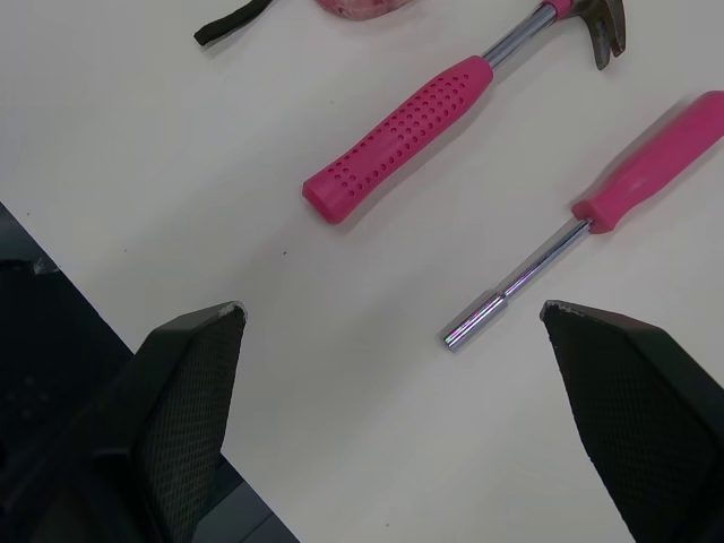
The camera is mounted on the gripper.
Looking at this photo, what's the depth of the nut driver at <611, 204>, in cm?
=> 21.3 centimetres
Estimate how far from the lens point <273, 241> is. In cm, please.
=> 22.3 centimetres
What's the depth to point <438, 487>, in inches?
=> 8.4 inches
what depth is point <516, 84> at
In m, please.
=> 0.234 metres
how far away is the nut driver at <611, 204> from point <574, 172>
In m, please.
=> 0.028 metres
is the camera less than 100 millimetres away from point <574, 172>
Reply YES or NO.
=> NO
